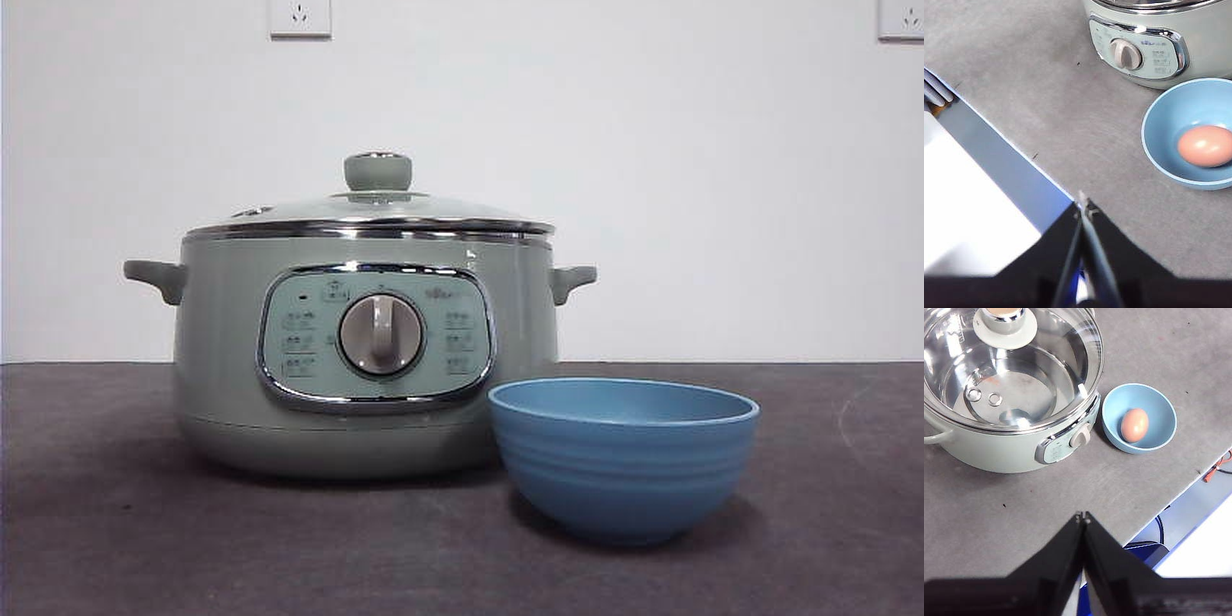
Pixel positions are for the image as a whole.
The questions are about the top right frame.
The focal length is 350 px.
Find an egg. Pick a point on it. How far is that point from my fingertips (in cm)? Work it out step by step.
Where the fingertips would meet: at (1083, 208), depth: about 13.4 cm
Egg: at (1208, 145), depth: about 34.8 cm
Ahead = object depth - fingertip depth = 34.8 - 13.4 = 21.4 cm
Right of the fingertips: about 12.3 cm
Down from the fingertips: about -2.1 cm
Distance = sqrt(ahead^2 + right^2 + down^2) = sqrt(21.4^2 + 12.3^2 + (-2.1)^2) = 24.8 cm
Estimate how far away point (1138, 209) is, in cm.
37.8
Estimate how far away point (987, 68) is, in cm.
57.7
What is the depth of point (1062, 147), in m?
0.452
